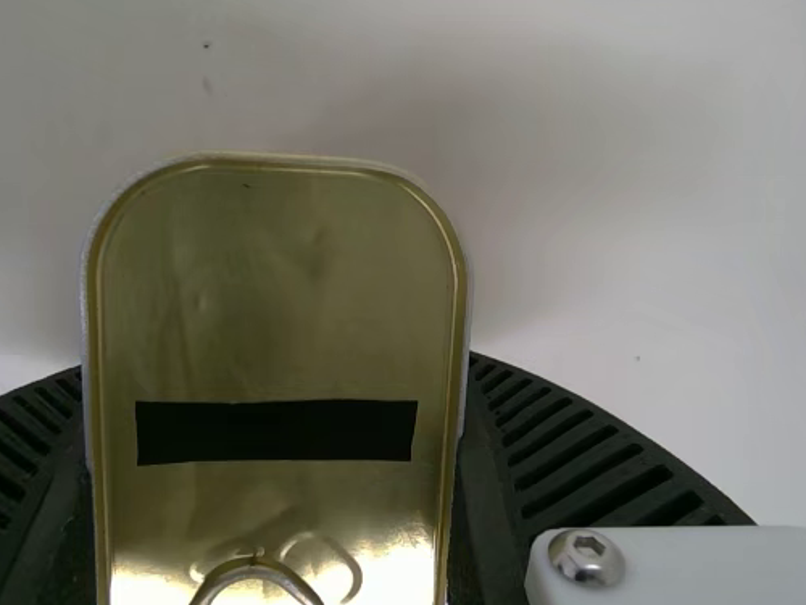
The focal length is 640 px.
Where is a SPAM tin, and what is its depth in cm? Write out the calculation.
Position in the image: (284, 312)
Opposite edges: (86, 436), (460, 436)
Size in pixels = 460 − 86 = 374 px
Physical size ≈ 5.5 cm
Depth = focal length × physical size / size in pixels = 640 × 5.5 / 374 = 9.4 cm
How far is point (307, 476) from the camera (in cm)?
9.5
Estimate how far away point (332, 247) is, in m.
0.092
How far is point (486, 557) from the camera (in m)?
0.072
